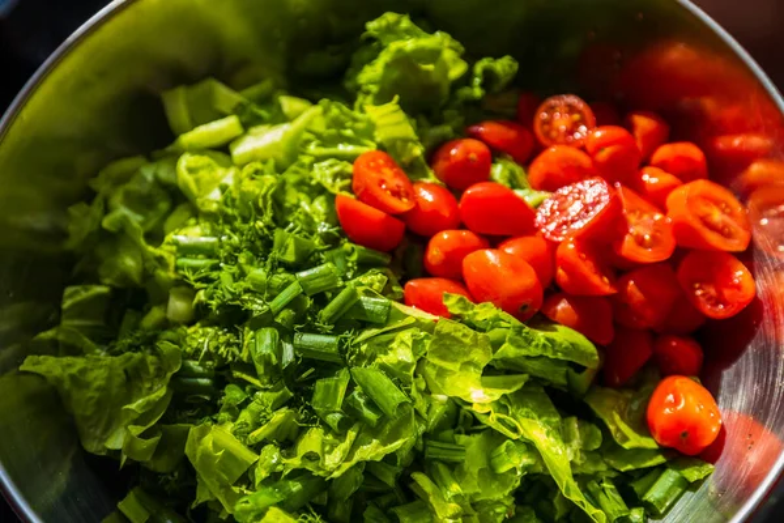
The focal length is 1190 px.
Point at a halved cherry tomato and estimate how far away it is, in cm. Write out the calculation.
Position in the image: (708, 217)
Edges: (668, 196), (750, 239)
Span in the image = sqrt((750 - 668)^2 + (239 - 196)^2) = 93 px
Real span: about 2.8 cm
Depth = focal length * real span / span in the image = 1190 * 2.8 / 93 = 35.8 cm
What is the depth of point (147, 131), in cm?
38.6
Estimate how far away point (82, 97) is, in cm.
36.0
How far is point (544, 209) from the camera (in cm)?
37.0
